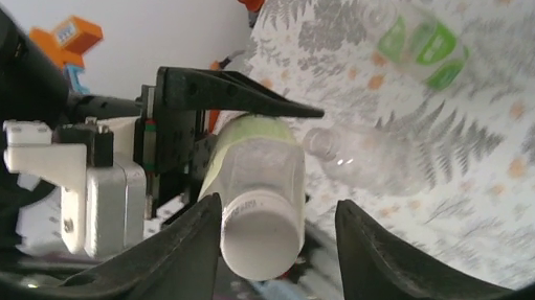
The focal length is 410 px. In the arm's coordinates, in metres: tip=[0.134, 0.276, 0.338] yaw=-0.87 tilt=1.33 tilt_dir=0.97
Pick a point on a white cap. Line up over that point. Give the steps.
White cap: at (260, 236)
Spot straight below the gripper: (278, 206)
Gap right in the image: about -0.008 m
Gap up in the image: about -0.011 m
Image right, in the arm's axes = (cos(yaw), sin(yaw)) = (cos(-0.87), sin(-0.87)) = (0.645, -0.764)
Image up, in the arm's axes = (-sin(yaw), cos(yaw)) = (0.764, 0.645)
Move = gap right * image right + gap up * image up = -0.008 * (0.645, -0.764) + (-0.011) * (0.764, 0.645) = (-0.014, -0.001) m
Goal = tip + move = (0.134, 0.276) + (-0.014, -0.001) = (0.120, 0.275) m
Distance to move = sqrt((-0.014)^2 + (-0.001)^2) = 0.014 m
Lined up to begin with (within 0.02 m)? 0.014 < 0.02, so yes
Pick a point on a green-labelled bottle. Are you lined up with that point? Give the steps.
Green-labelled bottle: at (422, 45)
Spot straight below the gripper: (278, 206)
Gap right in the image: about -0.047 m (measured parallel to the ground, though from here the point appears right of the landing spot)
Gap up in the image: about 0.195 m
Image right, in the arm's axes = (cos(yaw), sin(yaw)) = (cos(-0.87), sin(-0.87)) = (0.645, -0.764)
Image up, in the arm's axes = (-sin(yaw), cos(yaw)) = (0.764, 0.645)
Move = gap right * image right + gap up * image up = -0.047 * (0.645, -0.764) + 0.195 * (0.764, 0.645) = (0.119, 0.162) m
Goal = tip + move = (0.134, 0.276) + (0.119, 0.162) = (0.253, 0.438) m
Distance to move = sqrt(0.119^2 + 0.162^2) = 0.201 m
Lined up (within 0.02 m)? 0.201 >= 0.02, so no
